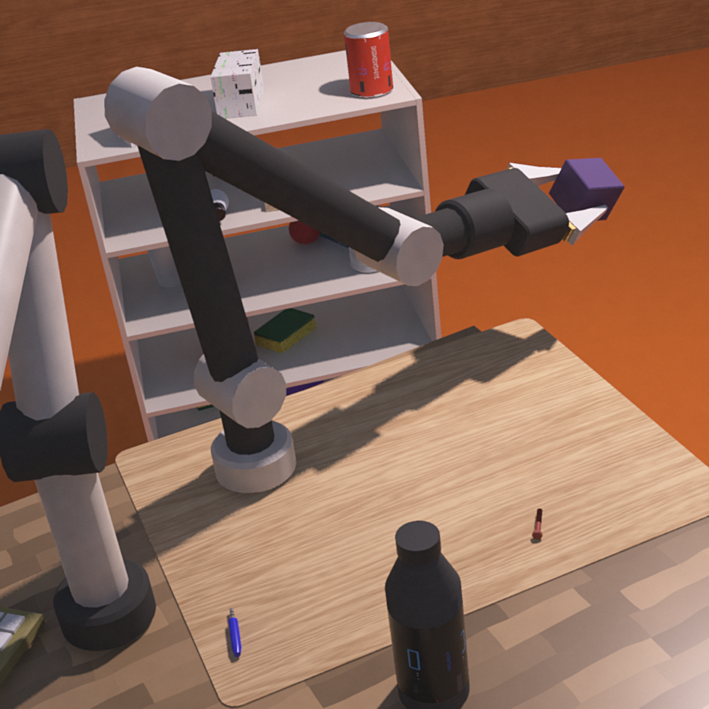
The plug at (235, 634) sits 0.92 meters from the camera.
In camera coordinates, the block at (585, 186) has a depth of 1.22 meters.
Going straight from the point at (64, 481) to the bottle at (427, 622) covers 0.28 meters.
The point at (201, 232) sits 0.94 meters from the camera.
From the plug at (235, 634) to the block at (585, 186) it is 0.60 meters.
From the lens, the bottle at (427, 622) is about 0.79 meters away.
